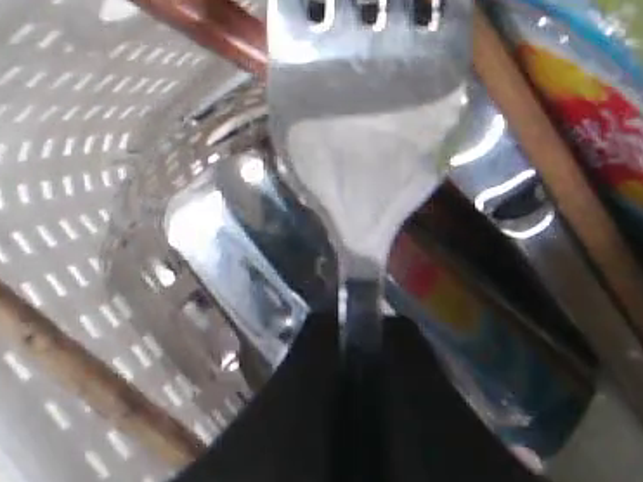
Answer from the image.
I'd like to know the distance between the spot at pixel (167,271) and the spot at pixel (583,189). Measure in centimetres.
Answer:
Looks like 6.9 cm.
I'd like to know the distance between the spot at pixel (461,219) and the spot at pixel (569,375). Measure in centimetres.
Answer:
Looks like 3.4 cm.
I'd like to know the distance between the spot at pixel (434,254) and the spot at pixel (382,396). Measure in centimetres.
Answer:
Looks like 5.6 cm.
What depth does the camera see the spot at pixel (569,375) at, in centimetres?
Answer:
The camera is 15.5 cm from the spot at pixel (569,375).
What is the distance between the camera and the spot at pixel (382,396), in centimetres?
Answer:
I'd say 9.6 cm.
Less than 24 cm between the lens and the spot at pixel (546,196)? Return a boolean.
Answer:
true
